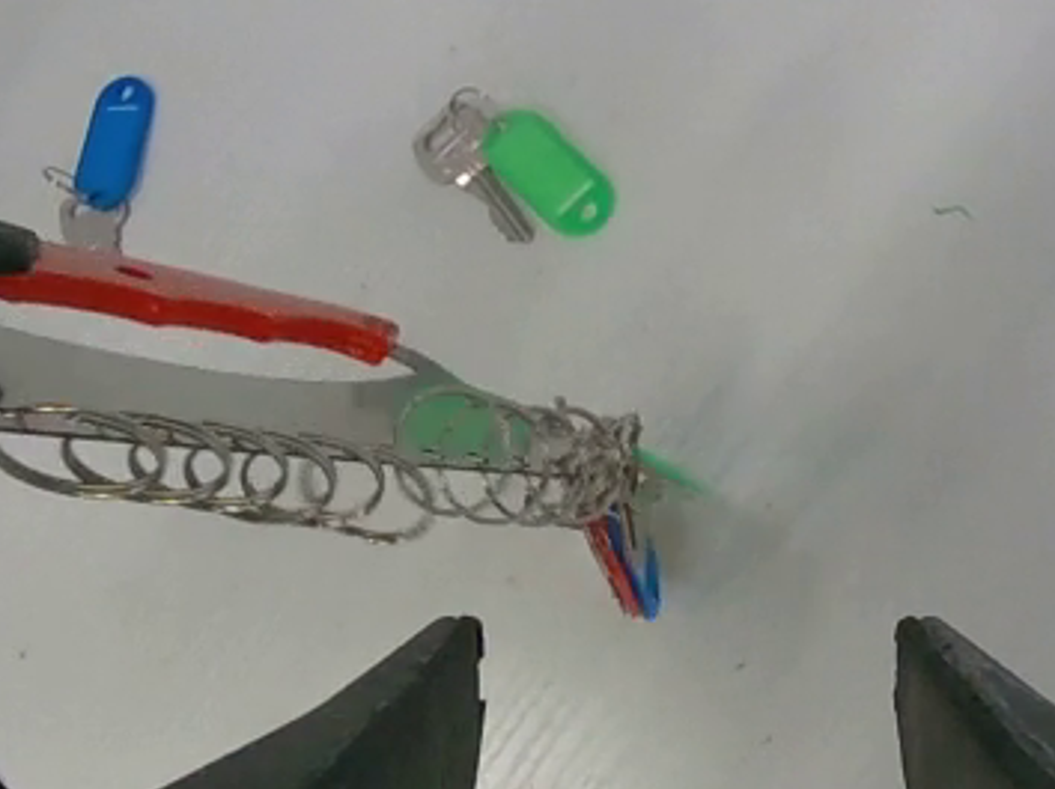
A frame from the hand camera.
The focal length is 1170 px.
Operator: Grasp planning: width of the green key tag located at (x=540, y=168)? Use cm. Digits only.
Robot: 2.2
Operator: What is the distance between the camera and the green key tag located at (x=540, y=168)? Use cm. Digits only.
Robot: 34.2
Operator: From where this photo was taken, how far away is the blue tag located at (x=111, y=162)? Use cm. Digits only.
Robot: 38.0
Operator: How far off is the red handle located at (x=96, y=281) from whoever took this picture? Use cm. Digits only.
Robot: 20.0
